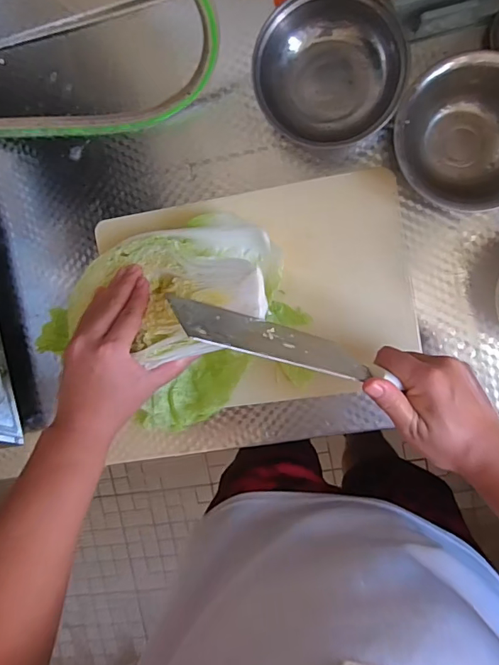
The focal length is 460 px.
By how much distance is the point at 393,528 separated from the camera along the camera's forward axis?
1.586 ft

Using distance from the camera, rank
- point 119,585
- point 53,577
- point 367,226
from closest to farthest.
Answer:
1. point 53,577
2. point 367,226
3. point 119,585

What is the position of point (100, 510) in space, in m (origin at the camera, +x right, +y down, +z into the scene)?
(-0.434, 0.512, 1.438)

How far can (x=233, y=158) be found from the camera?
494 millimetres

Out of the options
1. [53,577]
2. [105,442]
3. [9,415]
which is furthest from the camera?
[9,415]

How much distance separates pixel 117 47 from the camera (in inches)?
19.52

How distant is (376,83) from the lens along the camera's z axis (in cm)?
43.4

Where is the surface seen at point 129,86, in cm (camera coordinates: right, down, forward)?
(-13.8, -28.3, 50.8)

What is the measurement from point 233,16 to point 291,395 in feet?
1.386

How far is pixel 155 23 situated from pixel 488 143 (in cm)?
38.1

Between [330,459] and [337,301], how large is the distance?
884mm

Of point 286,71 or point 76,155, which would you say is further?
point 76,155

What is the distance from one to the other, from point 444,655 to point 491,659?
1.84 inches

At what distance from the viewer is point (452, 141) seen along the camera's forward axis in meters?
0.474

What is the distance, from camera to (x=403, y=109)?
416 millimetres

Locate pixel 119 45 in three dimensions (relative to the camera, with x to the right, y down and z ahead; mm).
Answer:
(-147, -324, 495)

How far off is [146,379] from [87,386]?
0.052 m

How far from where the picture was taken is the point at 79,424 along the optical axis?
419mm

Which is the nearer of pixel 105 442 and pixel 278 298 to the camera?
pixel 105 442

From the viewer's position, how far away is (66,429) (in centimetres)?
41.9

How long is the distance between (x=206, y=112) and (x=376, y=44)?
0.638ft

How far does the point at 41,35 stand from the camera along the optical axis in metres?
0.504

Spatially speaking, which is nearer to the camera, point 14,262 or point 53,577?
point 53,577
